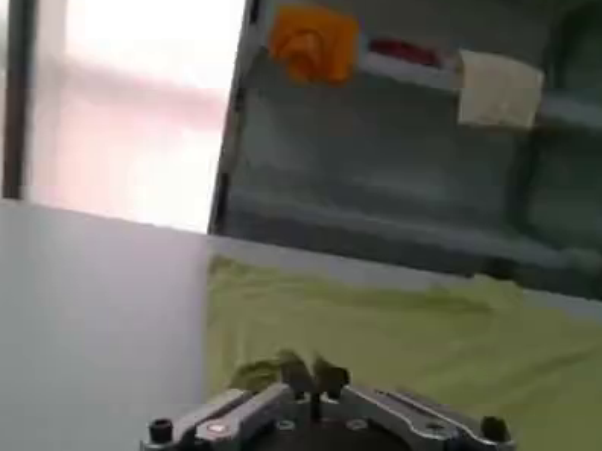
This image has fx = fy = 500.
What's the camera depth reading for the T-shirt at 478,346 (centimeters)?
47.2 cm.

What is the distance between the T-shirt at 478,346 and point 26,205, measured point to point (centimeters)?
51.9 cm.

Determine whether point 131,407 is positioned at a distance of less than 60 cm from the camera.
Yes.

